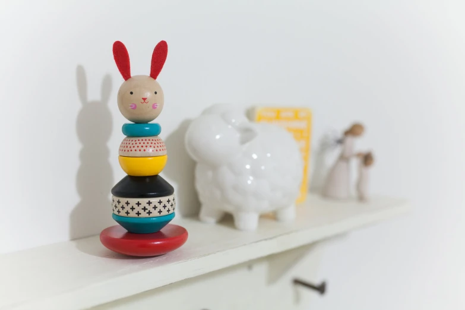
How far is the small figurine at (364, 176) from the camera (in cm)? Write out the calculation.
Edges: (366, 152), (363, 201)
Actual size ≈ 8.9 cm
Size in the image = √((366 - 363)² + (201 - 152)²) = 49 px
Focal length ≈ 400 px
Distance = focal length · actual size / size in the image = 400 · 8.9 / 49 = 72.7 cm
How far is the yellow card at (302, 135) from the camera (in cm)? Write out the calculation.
Edges: (301, 107), (297, 202)
Actual size ≈ 16.1 cm
Size in the image = √((301 - 297)² + (202 - 107)²) = 95 px
Distance = focal length · actual size / size in the image = 400 · 16.1 / 95 = 67.8 cm
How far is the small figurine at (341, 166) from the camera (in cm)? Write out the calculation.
Edges: (358, 122), (334, 198)
Actual size ≈ 14.3 cm
Size in the image = √((358 - 334)² + (198 - 122)²) = 80 px
Distance = focal length · actual size / size in the image = 400 · 14.3 / 80 = 71.5 cm
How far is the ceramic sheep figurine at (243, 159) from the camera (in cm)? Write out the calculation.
Edges: (239, 108), (239, 229)
Actual size ≈ 15.6 cm
Size in the image = 229 - 108 = 121 px
Distance = focal length · actual size / size in the image = 400 · 15.6 / 121 = 51.6 cm
